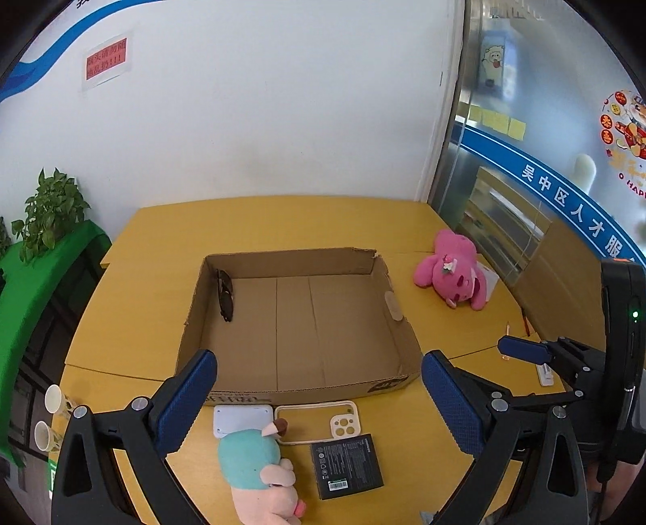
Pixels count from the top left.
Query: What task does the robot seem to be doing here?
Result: Probably sorting items into a cardboard box
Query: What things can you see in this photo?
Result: There are plush toys, a shallow cardboard box, a dark object inside it, a phone case, a black box, cups, a green-covered table with a plant, a glass door and robot grippers.
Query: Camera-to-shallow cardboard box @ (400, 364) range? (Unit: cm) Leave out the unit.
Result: 46.5
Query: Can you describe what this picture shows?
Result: Two dark grippers with blue pads reach over a yellow wooden table holding an open cardboard box, plush toys and other small items, with a white wall and a glass door behind.
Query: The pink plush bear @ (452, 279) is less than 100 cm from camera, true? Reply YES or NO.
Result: YES
